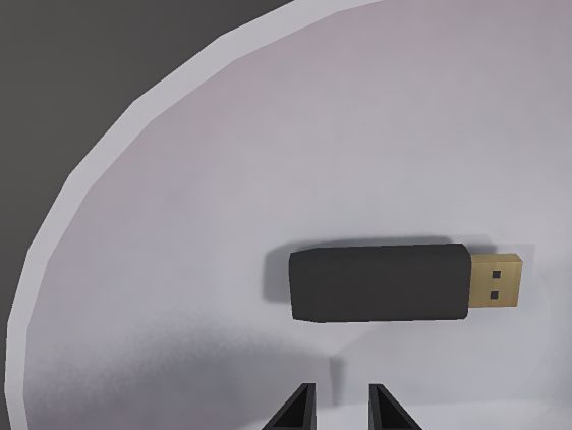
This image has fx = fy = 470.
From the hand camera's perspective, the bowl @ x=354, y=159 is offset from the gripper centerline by 65 millimeters up.
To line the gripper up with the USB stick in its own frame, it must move 37 millimeters up.
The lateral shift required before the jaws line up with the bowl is 2 millimeters right.
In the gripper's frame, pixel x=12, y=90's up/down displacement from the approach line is 79 millimeters up.
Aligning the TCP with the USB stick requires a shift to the right.
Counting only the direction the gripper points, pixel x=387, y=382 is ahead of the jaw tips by 10 millimeters.
